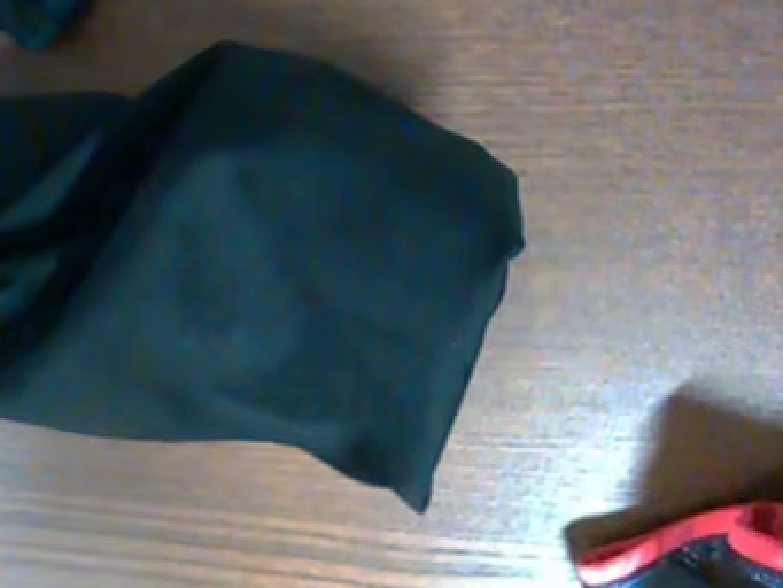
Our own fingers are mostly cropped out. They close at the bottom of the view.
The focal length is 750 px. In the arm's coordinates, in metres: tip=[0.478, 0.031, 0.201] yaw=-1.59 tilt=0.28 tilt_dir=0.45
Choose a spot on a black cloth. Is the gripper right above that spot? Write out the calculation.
Black cloth: pixel (189, 265)
Going straight down, the gripper lands at: (368, 334)
Gap right in the image ≈ -0.057 m
Gap up in the image ≈ 0.023 m
Image right, in the arm's axes = (cos(yaw), sin(yaw)) = (cos(-1.59), sin(-1.59)) = (-0.019, -1.000)
Image up, in the arm's axes = (-sin(yaw), cos(yaw)) = (1.000, -0.019)
Move = gap right * image right + gap up * image up = -0.057 * (-0.019, -1.000) + 0.023 * (1.000, -0.019) = (0.024, 0.057) m
New position = tip + move = (0.478, 0.031) + (0.024, 0.057) = (0.502, 0.088) m
Distance to move = sqrt(0.024^2 + 0.057^2) = 0.062 m
Lined up (within 0.02 m)? 0.062 >= 0.02, so no
